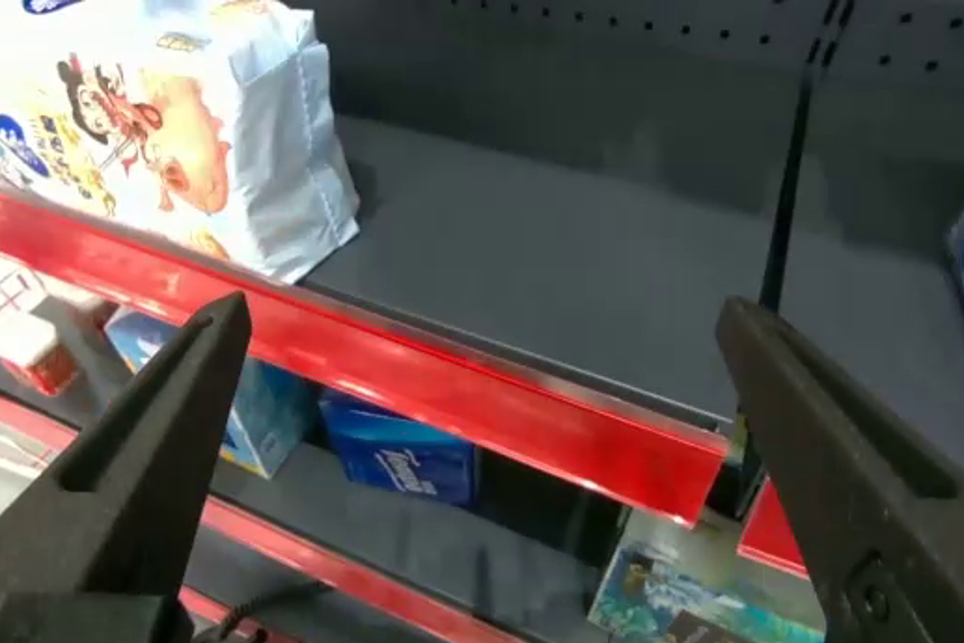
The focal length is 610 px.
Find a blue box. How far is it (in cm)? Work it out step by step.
Pixel: (401, 455)
Opposite edges: (327, 429), (476, 486)
Size in pixels = sqrt((476 - 327)^2 + (486 - 429)^2) = 160 px
Physical size: about 15.9 cm
Distance = focal length * physical size / size in pixels = 610 * 15.9 / 160 = 60.6 cm
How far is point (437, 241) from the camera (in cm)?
30.9
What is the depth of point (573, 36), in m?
0.435
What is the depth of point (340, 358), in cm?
29.1
